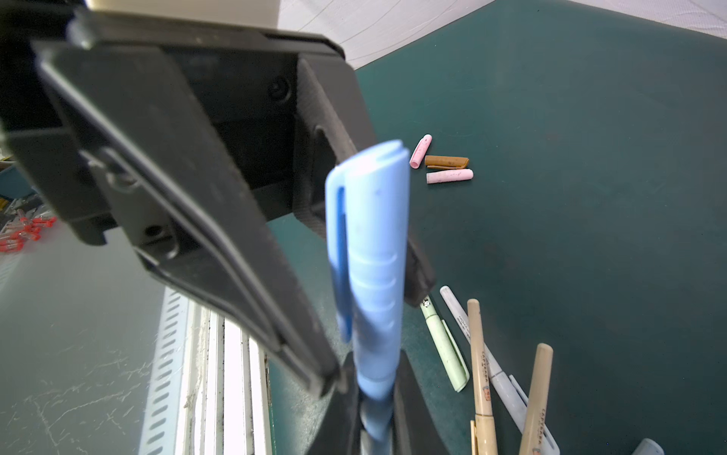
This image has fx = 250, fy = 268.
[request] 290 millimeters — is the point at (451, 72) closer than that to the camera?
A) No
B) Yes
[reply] A)
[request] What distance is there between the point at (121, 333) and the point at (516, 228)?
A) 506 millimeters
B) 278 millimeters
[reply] A)
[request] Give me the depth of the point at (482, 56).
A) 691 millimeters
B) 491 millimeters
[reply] B)
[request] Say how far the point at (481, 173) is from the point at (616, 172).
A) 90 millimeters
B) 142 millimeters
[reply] B)
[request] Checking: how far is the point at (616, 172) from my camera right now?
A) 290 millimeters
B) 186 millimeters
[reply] A)
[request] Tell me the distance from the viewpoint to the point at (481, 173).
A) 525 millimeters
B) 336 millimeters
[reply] B)
